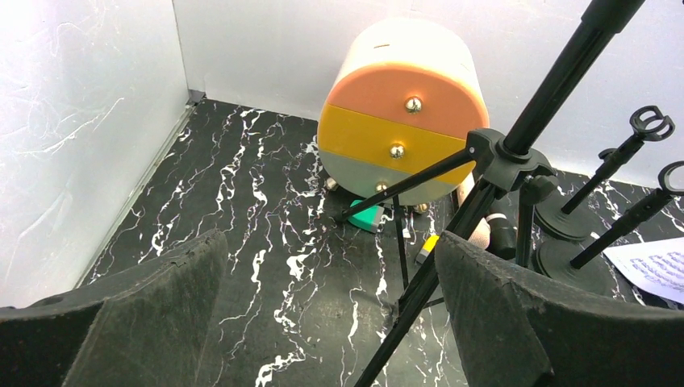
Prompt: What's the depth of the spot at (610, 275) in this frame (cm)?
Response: 57.8 cm

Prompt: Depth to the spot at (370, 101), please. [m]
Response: 0.451 m

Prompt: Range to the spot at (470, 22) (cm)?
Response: 59.5 cm

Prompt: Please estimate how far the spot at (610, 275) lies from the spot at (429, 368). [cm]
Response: 38.3 cm

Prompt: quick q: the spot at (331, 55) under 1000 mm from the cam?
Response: yes

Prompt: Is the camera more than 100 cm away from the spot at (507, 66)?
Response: no

